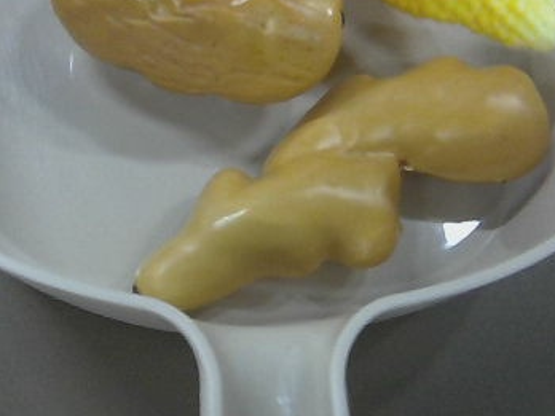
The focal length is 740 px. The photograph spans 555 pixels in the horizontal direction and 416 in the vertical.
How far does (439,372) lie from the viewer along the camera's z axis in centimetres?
22.7

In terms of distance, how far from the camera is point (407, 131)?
214 mm

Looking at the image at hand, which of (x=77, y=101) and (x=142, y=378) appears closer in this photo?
(x=142, y=378)

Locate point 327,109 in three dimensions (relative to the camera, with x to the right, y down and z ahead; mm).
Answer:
(15, -29, 219)

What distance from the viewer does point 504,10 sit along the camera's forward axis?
21.6cm

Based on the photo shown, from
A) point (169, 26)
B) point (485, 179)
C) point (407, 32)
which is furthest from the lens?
point (407, 32)

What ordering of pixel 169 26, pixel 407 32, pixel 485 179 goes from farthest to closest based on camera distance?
1. pixel 407 32
2. pixel 485 179
3. pixel 169 26

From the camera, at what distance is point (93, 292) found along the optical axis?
0.576 ft

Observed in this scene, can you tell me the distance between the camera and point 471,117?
21.5 cm

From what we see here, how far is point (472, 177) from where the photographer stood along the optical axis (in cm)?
22.5

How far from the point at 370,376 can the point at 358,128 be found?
0.07 meters

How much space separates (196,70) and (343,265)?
7.0 centimetres

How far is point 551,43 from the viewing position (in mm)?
221

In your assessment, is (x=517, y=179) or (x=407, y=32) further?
(x=407, y=32)

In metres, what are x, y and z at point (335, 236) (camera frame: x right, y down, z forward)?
(0.016, 0.008, 0.203)

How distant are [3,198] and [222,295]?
0.241ft

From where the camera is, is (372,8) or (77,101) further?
(372,8)

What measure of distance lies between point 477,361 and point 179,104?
0.12m

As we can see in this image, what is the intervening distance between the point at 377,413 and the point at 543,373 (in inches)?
2.11

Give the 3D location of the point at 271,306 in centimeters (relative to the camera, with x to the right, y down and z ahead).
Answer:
(-0.2, 2.9, 21.5)

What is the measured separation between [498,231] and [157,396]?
0.378 feet

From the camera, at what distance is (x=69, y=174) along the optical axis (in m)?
0.23

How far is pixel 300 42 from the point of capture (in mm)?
209
